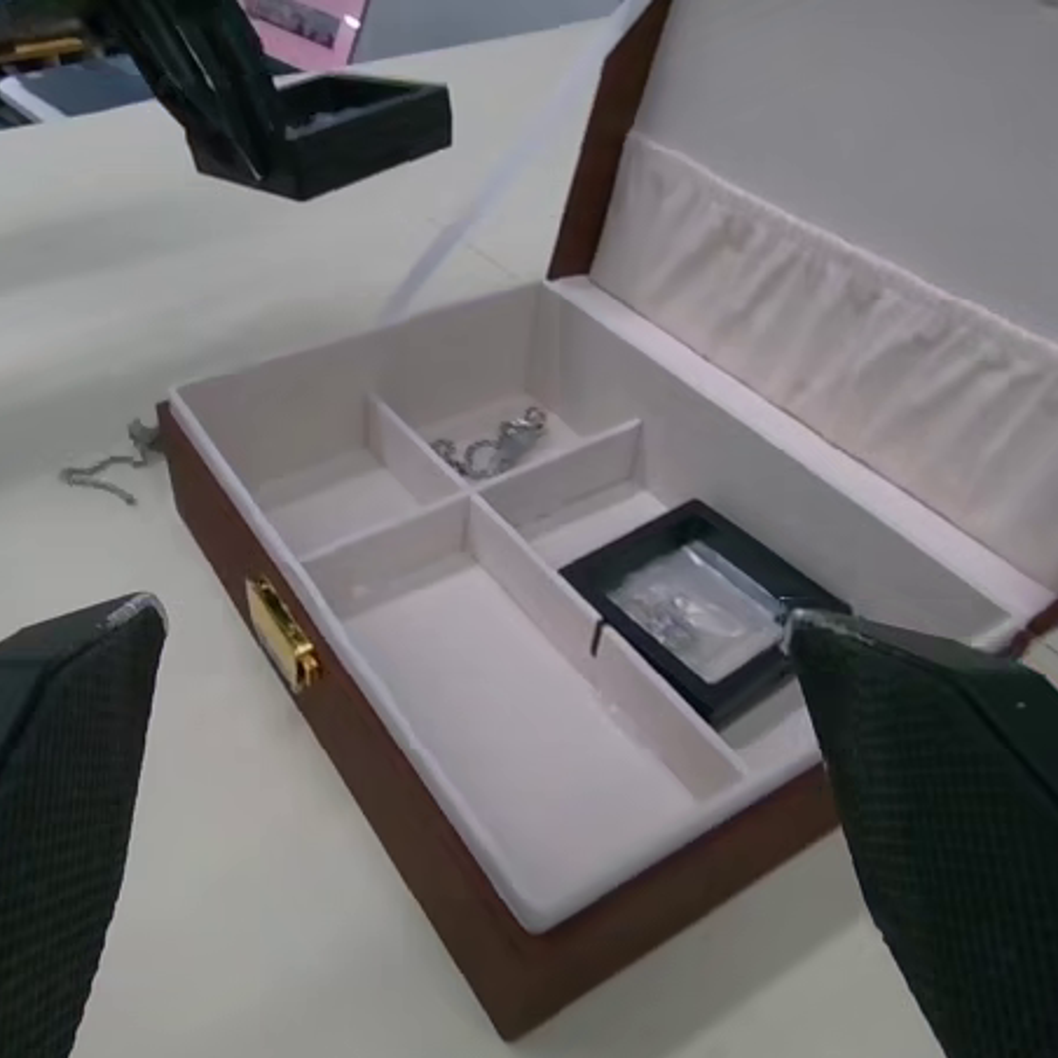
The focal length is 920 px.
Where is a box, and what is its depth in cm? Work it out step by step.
Location: (558, 808)
Opposite edges: (328, 753), (913, 279)
Size in pixels = sqrt((913 - 328)**2 + (753 - 279)**2) = 753 px
Real size ~ 22.7 cm
Depth = focal length * real size / size in pixels = 920 * 22.7 / 753 = 27.7 cm
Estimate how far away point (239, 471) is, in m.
0.350
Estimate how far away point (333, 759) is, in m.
0.274
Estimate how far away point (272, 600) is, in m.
0.261
